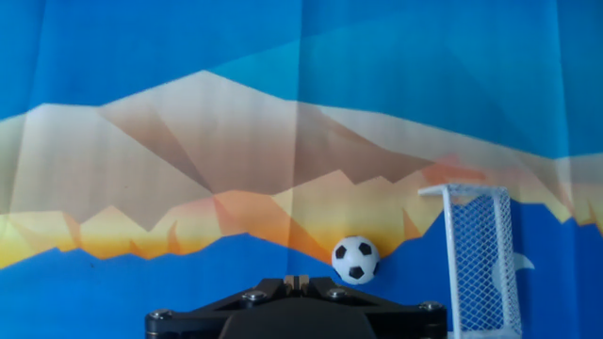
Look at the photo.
Q1. Say the depth of the point at 360,38.
A1. 34.7cm.

Q2. I'm checking: the point at 534,236 further than 20cm from the camera?
A2. Yes.

Q3. Guess how far the point at 498,111 is from the lens.
A3. 34.1cm.

